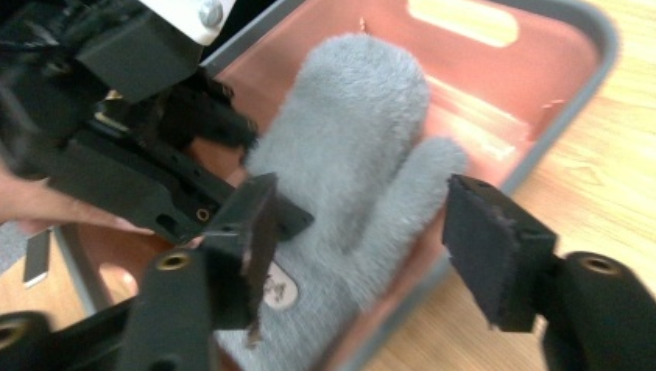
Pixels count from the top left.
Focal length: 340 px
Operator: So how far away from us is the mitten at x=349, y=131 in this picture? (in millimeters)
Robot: 183
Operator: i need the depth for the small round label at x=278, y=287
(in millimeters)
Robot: 161
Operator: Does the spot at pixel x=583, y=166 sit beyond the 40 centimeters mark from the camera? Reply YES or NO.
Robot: NO
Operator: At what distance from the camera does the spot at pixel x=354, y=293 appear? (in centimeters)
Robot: 17.0
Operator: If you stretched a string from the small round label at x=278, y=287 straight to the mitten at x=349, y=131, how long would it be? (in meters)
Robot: 0.088
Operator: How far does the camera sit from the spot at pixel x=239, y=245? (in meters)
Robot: 0.069
